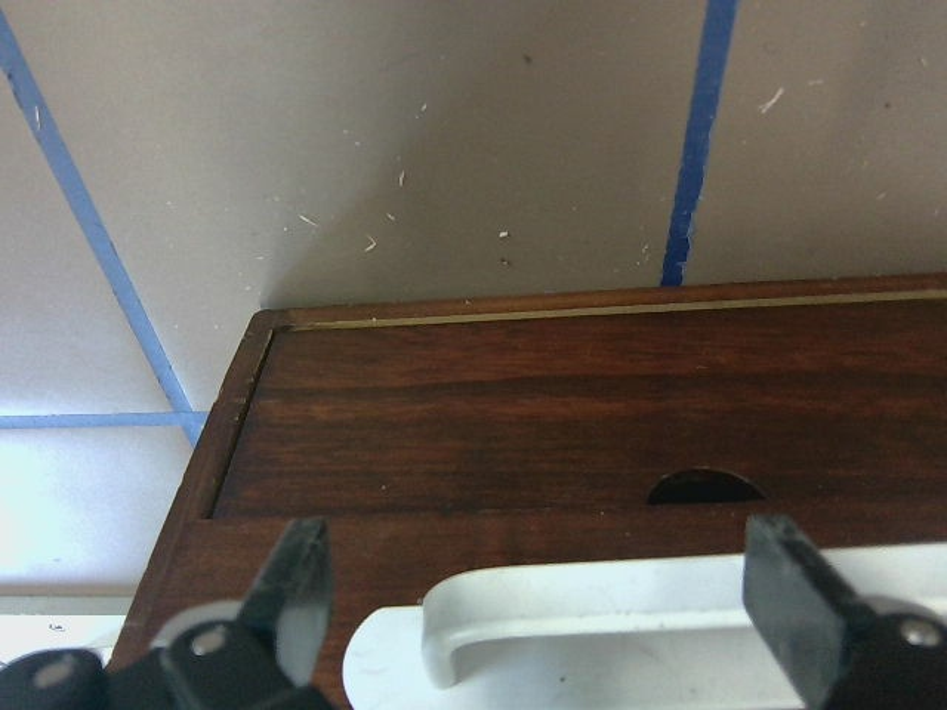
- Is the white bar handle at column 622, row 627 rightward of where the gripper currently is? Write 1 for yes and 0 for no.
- 1
